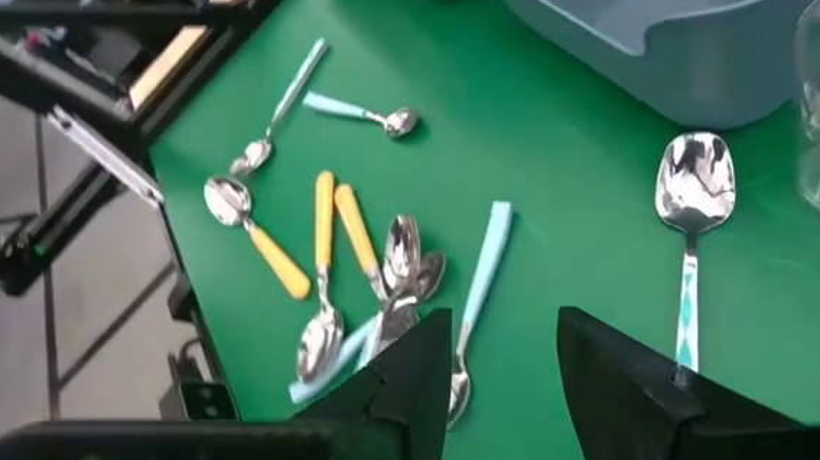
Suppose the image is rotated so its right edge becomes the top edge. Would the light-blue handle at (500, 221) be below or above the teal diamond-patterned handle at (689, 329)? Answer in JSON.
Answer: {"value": "below"}
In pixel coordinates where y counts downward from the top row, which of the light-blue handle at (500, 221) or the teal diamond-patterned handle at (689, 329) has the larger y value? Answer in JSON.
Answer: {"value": "the teal diamond-patterned handle"}
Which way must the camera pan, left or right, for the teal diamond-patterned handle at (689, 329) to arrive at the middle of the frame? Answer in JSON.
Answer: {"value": "right"}
